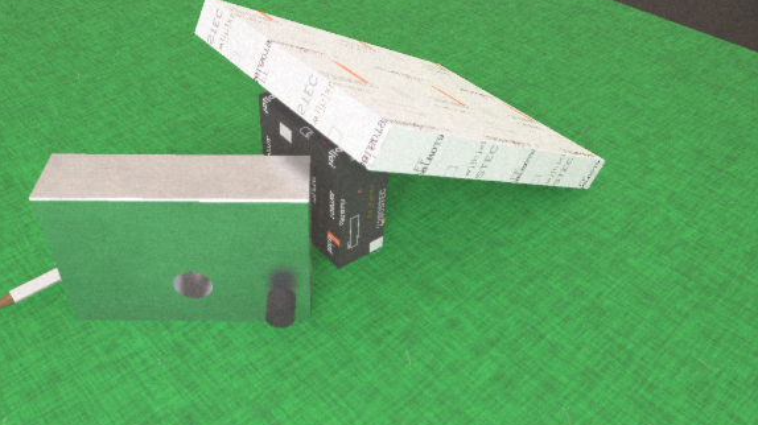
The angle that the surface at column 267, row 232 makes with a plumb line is 0°.
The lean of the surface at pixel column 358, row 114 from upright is 29°.
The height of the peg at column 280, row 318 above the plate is 0.6 inches.
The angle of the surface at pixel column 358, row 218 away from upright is 0°.
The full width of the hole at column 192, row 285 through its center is 0.8 inches.
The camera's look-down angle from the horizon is 41°.
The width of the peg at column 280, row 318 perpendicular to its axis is 0.6 inches.
